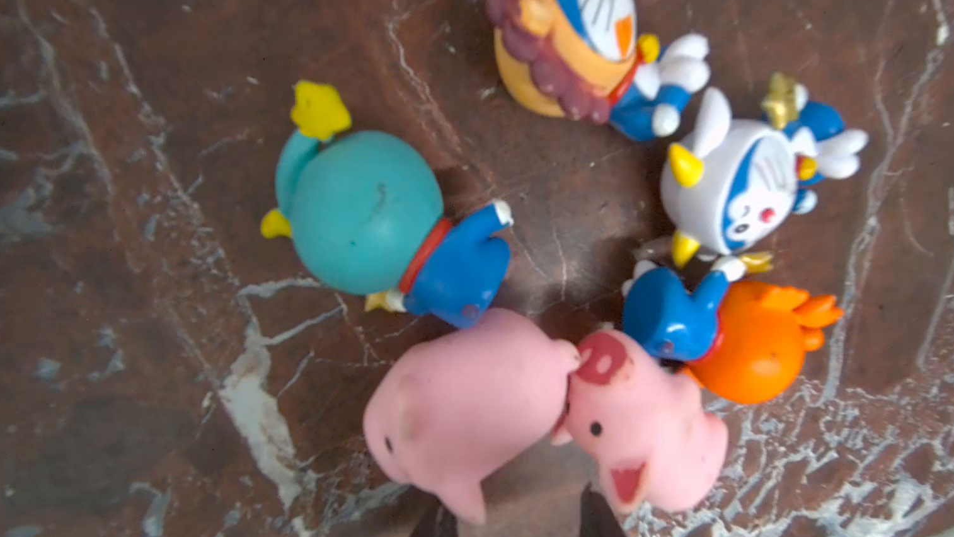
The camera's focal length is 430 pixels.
If the robot pushed the orange-capped figurine located at x=740, y=331 sideways toward the teal-capped figurine located at x=358, y=210, would it push to the left or right, as seen by the camera?
=> Left.
From the camera's view, if a tape measure were pulled out from the orange-capped figurine located at x=740, y=331 to reach the gripper, which way would it extend, right or left?
=> Left.
